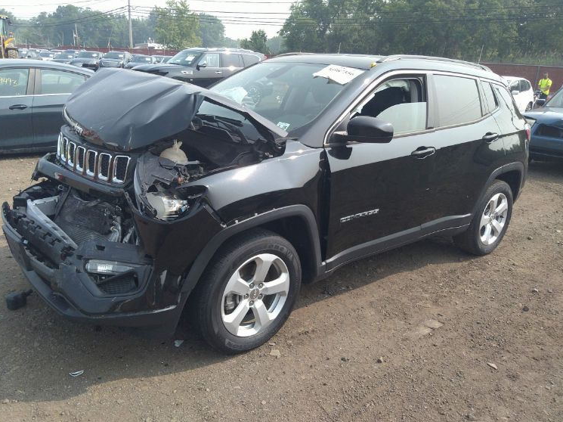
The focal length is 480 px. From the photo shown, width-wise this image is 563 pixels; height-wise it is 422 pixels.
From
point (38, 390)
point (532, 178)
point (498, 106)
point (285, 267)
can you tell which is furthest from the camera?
point (532, 178)

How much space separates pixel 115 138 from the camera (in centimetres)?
298

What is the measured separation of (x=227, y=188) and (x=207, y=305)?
2.33ft

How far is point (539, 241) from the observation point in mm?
5655

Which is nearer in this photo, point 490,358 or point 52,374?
point 52,374

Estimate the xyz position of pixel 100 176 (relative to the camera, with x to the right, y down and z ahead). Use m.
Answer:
(-1.16, -0.22, 3.08)

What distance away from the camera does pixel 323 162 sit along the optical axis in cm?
333

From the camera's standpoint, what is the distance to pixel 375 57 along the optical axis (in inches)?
161

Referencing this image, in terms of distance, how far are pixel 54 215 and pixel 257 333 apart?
171 cm

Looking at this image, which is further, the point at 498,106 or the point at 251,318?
the point at 498,106

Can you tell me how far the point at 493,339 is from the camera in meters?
3.64

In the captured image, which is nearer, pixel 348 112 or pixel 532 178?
pixel 348 112

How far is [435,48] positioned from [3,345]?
58.1 metres

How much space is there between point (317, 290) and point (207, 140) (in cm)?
165

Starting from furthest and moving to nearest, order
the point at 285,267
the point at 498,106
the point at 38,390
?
the point at 498,106, the point at 285,267, the point at 38,390

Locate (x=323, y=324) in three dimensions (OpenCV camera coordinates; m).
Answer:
(0.32, 0.85, 3.64)

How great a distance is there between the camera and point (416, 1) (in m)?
55.8

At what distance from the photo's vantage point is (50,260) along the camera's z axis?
9.73ft

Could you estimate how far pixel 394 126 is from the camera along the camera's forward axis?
12.6 feet

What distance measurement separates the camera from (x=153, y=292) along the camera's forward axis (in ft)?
8.88

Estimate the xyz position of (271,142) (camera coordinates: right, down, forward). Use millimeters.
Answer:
(-65, -447, 3160)

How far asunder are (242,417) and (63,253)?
141 cm

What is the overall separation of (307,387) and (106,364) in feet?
4.14
